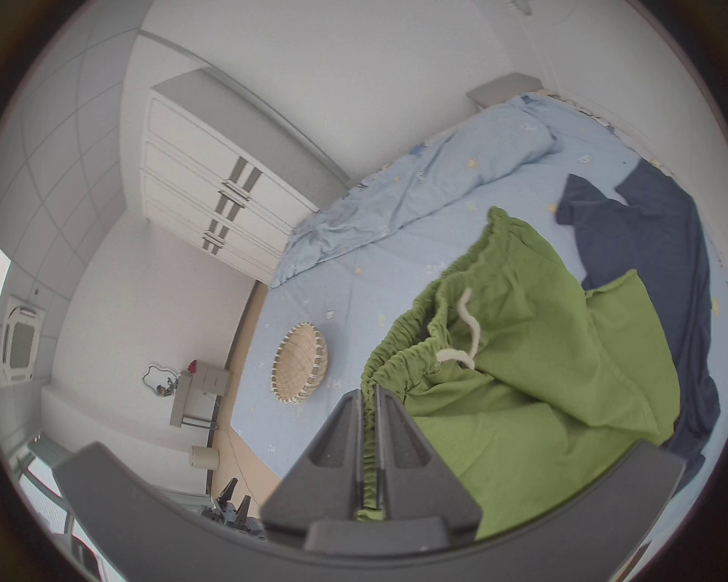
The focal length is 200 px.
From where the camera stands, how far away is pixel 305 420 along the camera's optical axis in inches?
21.30

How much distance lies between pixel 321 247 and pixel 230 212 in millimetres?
1109

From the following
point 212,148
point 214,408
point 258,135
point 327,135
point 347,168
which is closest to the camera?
point 212,148

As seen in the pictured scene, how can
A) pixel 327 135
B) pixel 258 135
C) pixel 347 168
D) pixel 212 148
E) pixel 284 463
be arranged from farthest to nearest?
1. pixel 347 168
2. pixel 327 135
3. pixel 258 135
4. pixel 212 148
5. pixel 284 463

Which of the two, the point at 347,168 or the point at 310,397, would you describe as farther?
the point at 347,168

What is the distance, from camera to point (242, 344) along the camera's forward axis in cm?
291.7

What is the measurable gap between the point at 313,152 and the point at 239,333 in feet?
10.395

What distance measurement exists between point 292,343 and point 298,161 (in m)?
1.309

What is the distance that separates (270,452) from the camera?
0.577m

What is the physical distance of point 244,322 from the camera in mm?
3268

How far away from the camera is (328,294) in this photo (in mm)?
775

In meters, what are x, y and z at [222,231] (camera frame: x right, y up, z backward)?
(-1.357, 0.574, -1.599)

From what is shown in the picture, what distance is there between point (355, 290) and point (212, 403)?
3427mm

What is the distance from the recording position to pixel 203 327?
253.9cm

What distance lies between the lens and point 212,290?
274.8 centimetres

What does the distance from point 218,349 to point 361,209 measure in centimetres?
326.5

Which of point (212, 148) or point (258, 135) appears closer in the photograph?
point (212, 148)

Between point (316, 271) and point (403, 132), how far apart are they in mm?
1213

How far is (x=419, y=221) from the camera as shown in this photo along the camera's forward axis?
60.9 centimetres

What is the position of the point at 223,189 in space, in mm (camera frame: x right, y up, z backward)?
(-1048, 763, -1182)

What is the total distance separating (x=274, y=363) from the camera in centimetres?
67.6

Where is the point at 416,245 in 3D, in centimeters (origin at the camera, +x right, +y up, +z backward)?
(16.0, 13.8, -56.9)

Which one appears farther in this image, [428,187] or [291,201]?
[291,201]
